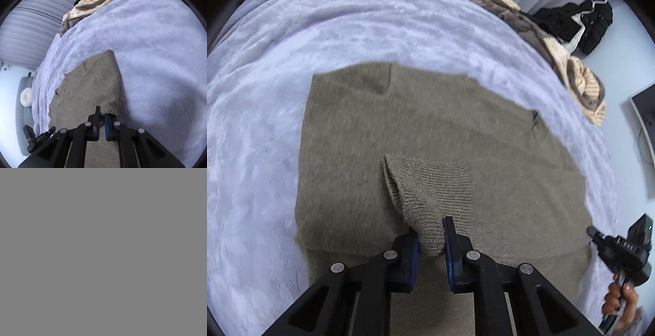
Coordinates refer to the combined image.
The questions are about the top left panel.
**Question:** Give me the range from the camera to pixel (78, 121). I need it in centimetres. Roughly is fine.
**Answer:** It's roughly 19 centimeters from the lens.

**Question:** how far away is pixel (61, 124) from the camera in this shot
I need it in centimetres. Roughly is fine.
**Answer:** The depth is 25 centimeters.

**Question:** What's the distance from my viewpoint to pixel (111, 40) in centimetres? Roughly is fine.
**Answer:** I'd estimate 16 centimeters.

